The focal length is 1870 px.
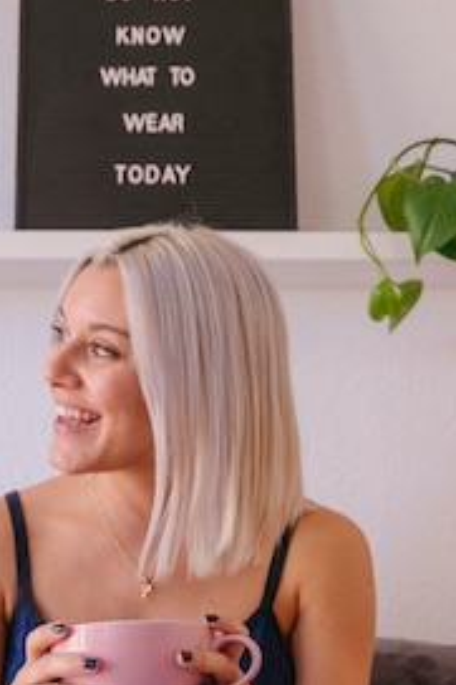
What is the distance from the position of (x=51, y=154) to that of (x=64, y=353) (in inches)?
26.4

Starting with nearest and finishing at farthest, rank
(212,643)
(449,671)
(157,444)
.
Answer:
(212,643), (157,444), (449,671)

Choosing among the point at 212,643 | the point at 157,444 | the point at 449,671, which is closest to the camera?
the point at 212,643

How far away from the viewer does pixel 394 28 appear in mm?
2623

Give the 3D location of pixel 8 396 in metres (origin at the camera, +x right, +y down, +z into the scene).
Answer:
(-0.30, 0.07, 2.52)

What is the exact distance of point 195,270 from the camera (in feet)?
6.28

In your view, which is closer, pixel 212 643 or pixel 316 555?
pixel 212 643

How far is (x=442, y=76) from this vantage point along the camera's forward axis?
2.61 metres

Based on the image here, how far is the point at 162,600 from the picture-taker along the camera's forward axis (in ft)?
6.22

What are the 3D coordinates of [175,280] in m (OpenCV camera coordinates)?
(-0.05, -0.06, 1.91)

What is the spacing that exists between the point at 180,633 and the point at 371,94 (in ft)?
4.06

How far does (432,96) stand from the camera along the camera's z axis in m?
2.61

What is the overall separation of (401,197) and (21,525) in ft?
2.54

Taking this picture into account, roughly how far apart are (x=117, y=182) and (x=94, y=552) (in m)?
0.74

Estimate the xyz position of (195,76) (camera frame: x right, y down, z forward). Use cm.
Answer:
(-4, -36, 257)

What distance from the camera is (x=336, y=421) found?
2.54 metres

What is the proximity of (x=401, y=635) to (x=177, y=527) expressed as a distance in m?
0.71

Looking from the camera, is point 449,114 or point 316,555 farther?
point 449,114

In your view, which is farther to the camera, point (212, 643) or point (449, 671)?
point (449, 671)

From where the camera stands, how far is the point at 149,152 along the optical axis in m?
2.54

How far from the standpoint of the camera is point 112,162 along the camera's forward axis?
8.30 ft

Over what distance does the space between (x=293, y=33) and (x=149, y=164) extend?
284 millimetres

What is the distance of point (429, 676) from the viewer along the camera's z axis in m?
2.21
